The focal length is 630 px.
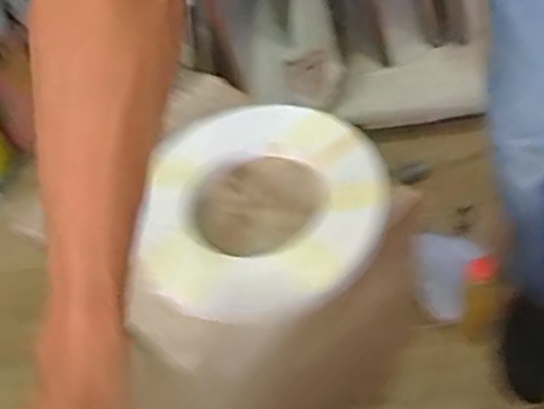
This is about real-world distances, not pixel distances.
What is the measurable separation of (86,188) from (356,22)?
3.120 ft

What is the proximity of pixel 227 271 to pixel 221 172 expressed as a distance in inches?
5.29

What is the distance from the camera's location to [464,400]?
91.3cm

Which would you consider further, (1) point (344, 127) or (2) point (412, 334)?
(2) point (412, 334)

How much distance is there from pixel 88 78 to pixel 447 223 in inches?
32.67

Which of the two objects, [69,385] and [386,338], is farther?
[386,338]

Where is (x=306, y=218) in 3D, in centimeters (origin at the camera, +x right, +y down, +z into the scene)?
(4.0, 1.5, 71.9)

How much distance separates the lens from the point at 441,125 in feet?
3.681

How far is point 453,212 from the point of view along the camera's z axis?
41.17 inches

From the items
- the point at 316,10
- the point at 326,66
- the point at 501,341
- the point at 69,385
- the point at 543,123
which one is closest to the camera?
the point at 69,385

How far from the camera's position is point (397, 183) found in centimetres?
70.0

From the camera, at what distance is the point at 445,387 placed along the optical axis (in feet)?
3.077

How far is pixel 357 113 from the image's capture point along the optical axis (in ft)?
3.748

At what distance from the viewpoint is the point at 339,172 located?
733 millimetres

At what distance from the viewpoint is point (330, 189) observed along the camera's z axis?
725 mm

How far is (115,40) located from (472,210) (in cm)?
84.1

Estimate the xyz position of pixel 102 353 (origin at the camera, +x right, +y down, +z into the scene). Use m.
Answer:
(-0.078, 0.069, 0.313)

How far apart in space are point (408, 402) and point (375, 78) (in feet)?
1.840

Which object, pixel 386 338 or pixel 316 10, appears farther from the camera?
pixel 316 10

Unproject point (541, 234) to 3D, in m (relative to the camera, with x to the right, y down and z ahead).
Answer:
(0.306, 0.034, 0.692)

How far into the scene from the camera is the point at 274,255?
701 millimetres

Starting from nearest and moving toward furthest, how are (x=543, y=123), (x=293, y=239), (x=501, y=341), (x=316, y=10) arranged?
(x=543, y=123) → (x=293, y=239) → (x=501, y=341) → (x=316, y=10)

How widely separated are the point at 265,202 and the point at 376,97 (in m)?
0.481
